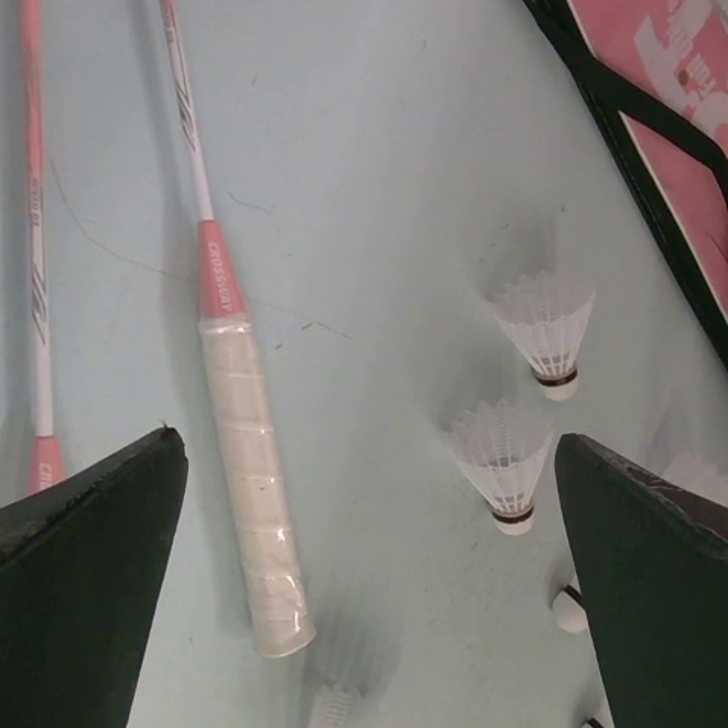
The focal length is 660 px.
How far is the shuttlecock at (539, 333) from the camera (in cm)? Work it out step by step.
Physical span ≈ 4.8 cm
Edges: (502, 327), (580, 341)
Span in pixels = √((580 - 502)² + (341 - 327)²) = 79 px
Depth = focal length · physical span / span in pixels = 660 · 4.8 / 79 = 40.1 cm
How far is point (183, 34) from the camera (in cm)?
30.7
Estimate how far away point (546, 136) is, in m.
0.44
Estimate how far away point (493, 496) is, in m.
0.38
